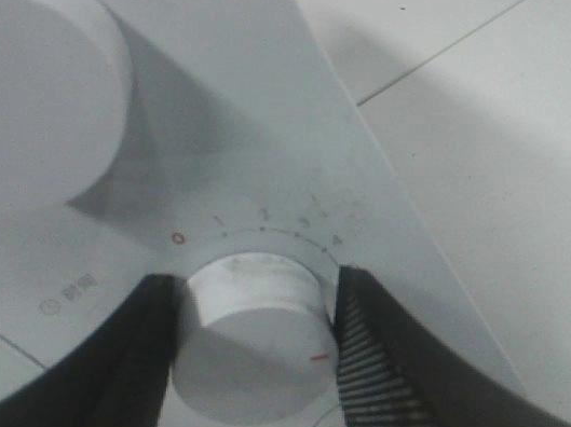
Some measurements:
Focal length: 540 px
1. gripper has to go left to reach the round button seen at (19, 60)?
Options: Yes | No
Yes
